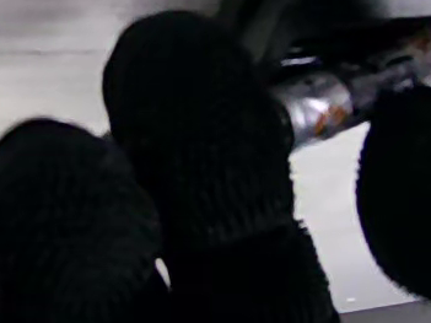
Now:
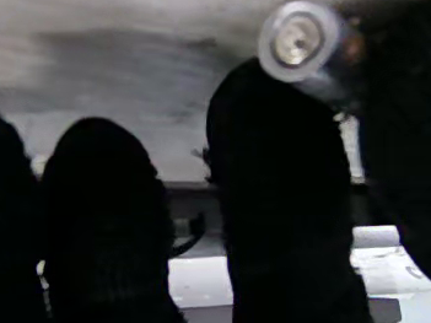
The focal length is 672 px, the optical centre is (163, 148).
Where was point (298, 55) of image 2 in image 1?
moved
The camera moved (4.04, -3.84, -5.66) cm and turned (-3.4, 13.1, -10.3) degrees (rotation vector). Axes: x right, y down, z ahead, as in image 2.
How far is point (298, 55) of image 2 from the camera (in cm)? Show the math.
Match in image 1: it moved, so can't triangulate
Depth: about 8.1 cm
